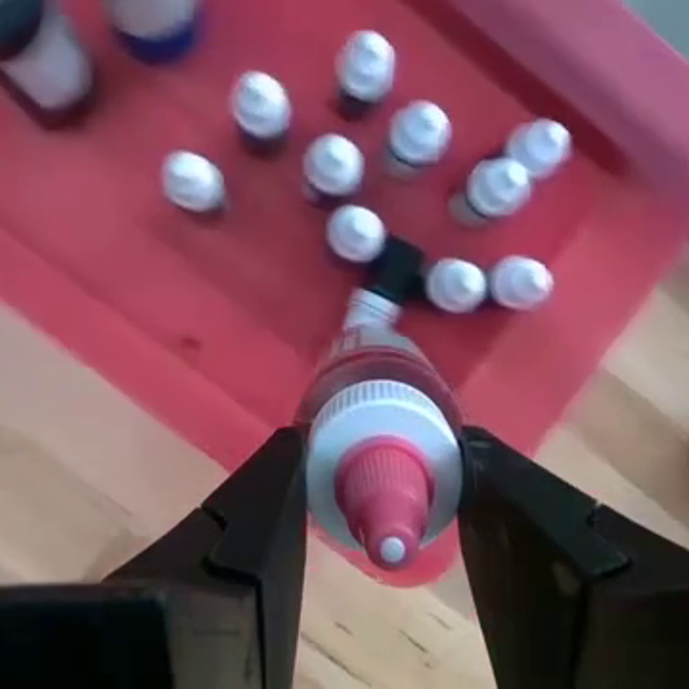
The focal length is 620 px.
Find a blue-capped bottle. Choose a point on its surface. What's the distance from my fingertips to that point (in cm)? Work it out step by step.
Where the fingertips would meet: pixel (387, 452), depth ≈ 10.9 cm
Blue-capped bottle: pixel (165, 41), depth ≈ 21.8 cm
Ahead = object depth − fingertip depth = 21.8 − 10.9 = 10.9 cm
Right of the fingertips ≈ -6.8 cm
Down from the fingertips ≈ -12.6 cm
Total distance = √(ahead² + right² + down²) = √(10.9² + (-6.8)² + (-12.6)²) = 18.0 cm
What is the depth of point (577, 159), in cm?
25.2
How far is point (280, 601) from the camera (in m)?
0.073
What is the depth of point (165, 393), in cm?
22.2
